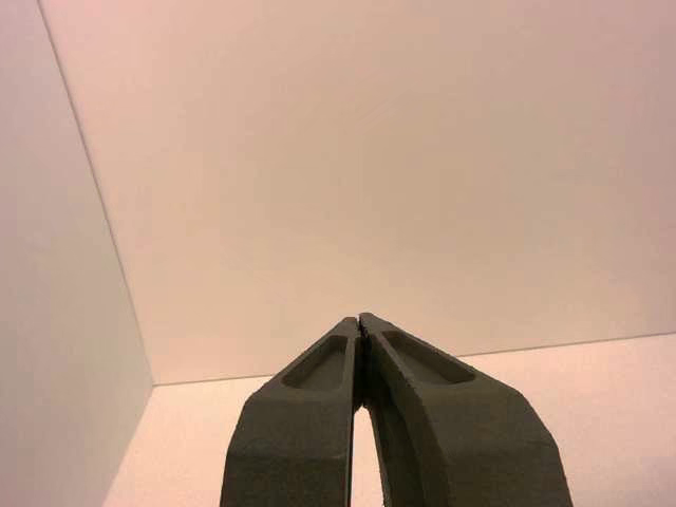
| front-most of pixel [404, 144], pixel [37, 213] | pixel [37, 213] |
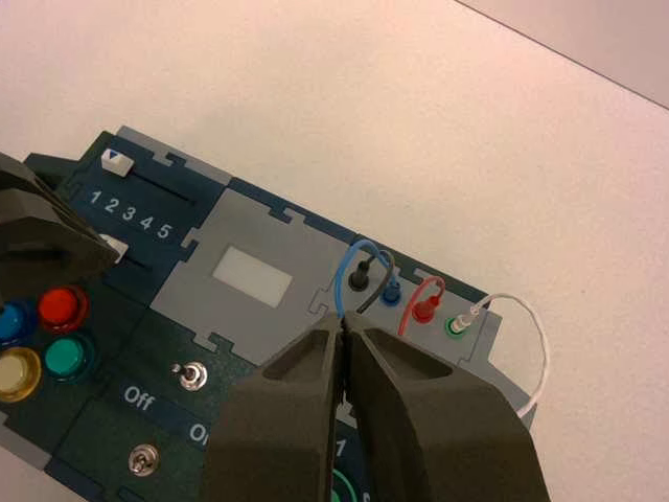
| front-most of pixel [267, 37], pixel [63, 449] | pixel [63, 449] |
